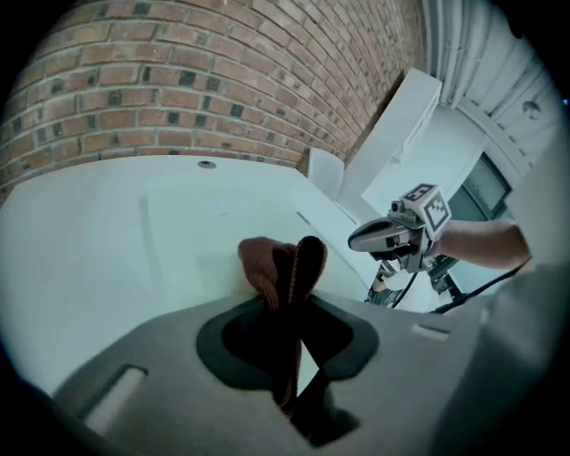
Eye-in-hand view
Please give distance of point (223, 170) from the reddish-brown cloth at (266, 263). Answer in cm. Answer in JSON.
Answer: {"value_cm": 38.6}
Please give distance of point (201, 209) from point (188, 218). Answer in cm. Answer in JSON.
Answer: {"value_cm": 3.6}
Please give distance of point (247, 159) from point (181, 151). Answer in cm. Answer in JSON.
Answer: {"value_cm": 26.5}
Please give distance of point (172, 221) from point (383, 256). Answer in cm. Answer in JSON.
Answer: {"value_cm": 40.6}
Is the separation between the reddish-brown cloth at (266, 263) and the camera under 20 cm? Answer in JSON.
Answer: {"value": true}
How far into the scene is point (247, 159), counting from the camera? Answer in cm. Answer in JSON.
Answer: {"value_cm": 53.5}
